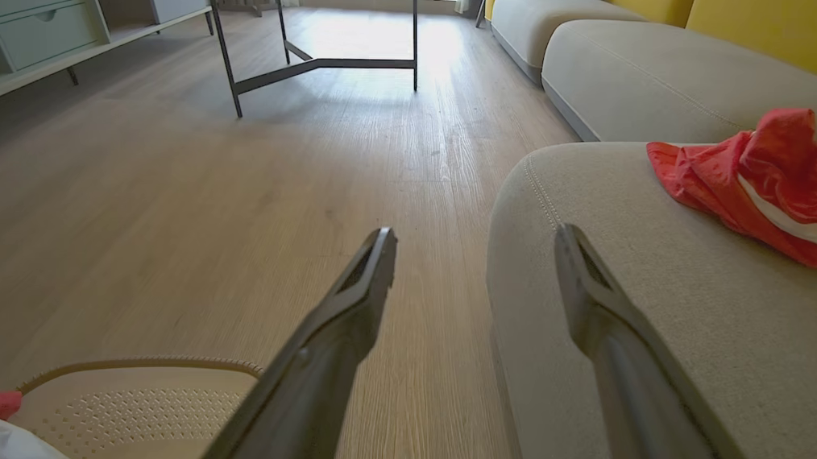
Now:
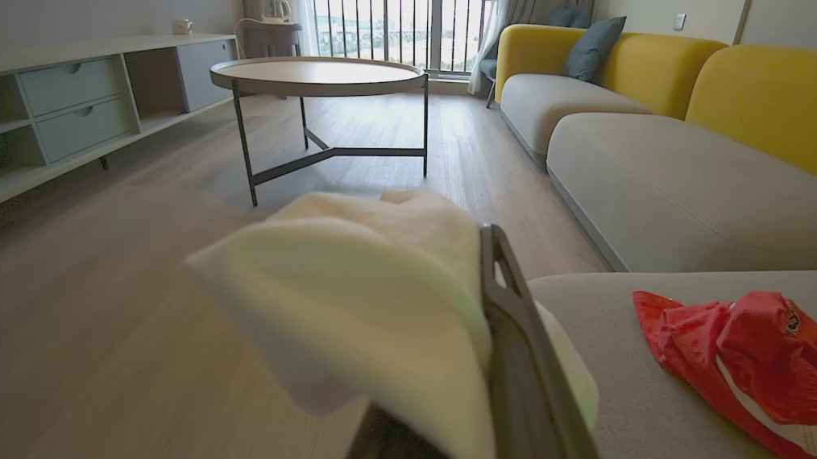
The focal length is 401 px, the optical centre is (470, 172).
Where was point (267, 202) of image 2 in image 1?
[253, 114]
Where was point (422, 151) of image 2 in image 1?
[412, 63]
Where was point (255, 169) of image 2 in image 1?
[237, 77]
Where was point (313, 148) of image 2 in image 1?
[295, 61]
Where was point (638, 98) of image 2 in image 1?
[637, 10]
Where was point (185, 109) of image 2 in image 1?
[155, 21]
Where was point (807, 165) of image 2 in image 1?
[806, 66]
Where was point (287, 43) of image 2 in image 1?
out of view
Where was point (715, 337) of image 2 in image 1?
[737, 156]
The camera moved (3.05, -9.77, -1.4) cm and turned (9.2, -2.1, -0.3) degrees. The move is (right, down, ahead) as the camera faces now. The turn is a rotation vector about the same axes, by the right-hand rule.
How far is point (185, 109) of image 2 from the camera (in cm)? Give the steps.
In image 1: (155, 21)
Lens distortion: too large to triangulate
Depth by eye ≈ 193.8 cm
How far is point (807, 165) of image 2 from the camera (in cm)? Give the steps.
In image 1: (806, 66)
Lens distortion: too large to triangulate
Depth by eye ≈ 110.0 cm
